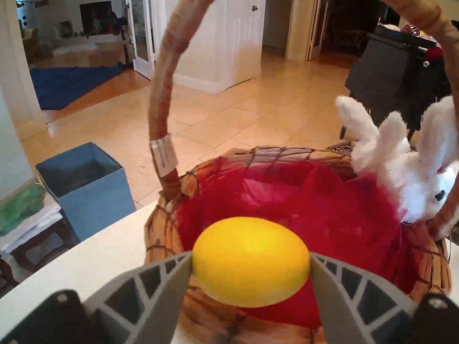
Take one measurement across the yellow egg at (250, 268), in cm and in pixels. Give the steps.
Physical span ~ 3.9 cm
Edges: (248, 307), (253, 218)
Apparent span = sqrt((253 - 248)**2 + (307 - 218)**2) = 89 px
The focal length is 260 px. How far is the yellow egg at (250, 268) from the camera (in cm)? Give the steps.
Distance from the camera = focal length * physical span / apparent span = 260 * 3.9 / 89 = 11.4 cm
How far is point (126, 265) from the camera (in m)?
0.288
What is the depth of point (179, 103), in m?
2.696
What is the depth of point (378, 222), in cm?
20.4
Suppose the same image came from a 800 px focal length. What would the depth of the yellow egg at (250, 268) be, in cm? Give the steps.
Distance from the camera = focal length * physical span / apparent span = 800 * 3.9 / 89 = 35.1 cm
